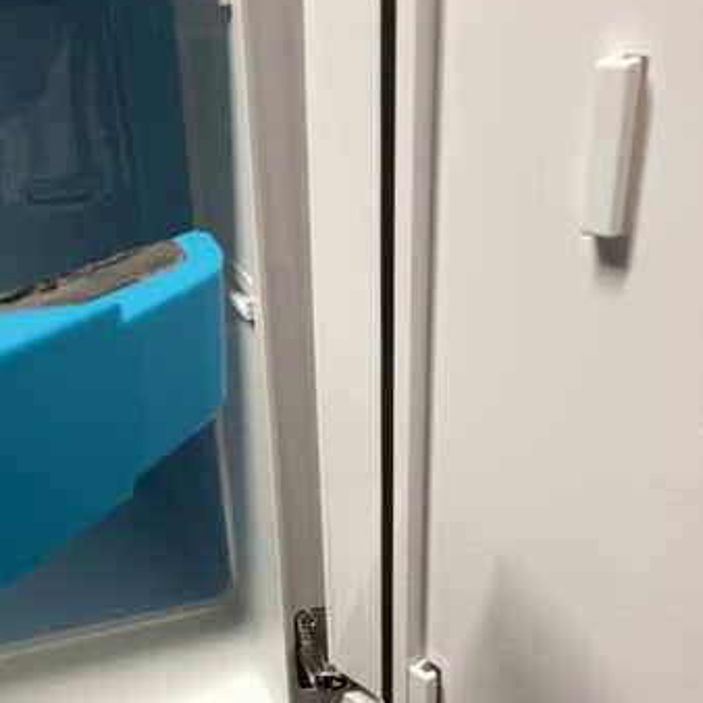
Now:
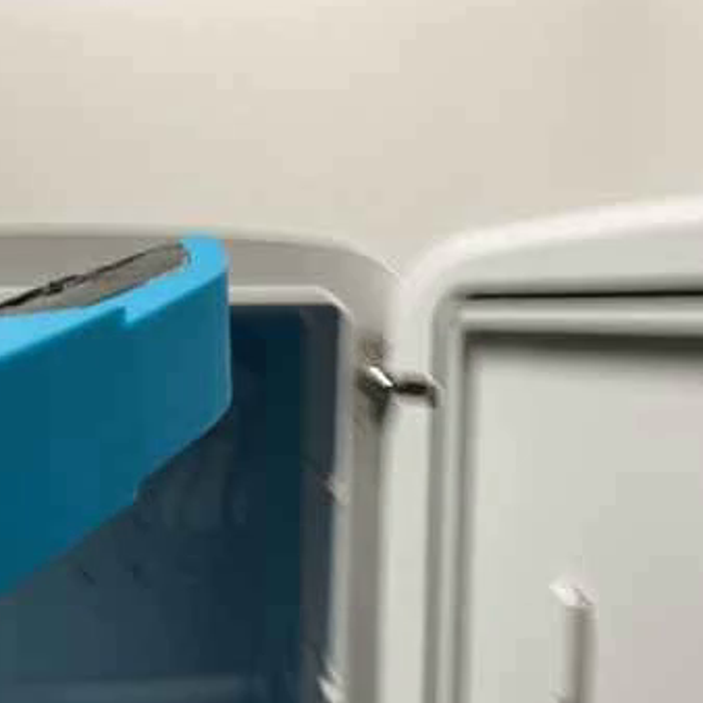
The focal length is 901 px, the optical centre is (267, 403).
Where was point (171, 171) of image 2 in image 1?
out of view
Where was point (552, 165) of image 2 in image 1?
out of view
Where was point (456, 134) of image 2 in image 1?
out of view
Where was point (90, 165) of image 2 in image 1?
out of view
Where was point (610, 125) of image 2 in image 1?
out of view
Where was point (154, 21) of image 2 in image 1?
out of view
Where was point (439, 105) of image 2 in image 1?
out of view
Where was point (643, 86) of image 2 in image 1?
out of view
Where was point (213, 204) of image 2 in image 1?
out of view
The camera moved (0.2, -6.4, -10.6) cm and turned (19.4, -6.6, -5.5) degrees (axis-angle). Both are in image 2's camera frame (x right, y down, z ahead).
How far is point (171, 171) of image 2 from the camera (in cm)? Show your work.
In image 1: out of view, so can't triangulate
Depth by eye: about 55.6 cm
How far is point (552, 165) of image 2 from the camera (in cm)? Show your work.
In image 1: out of view, so can't triangulate
Depth by eye: about 60.0 cm
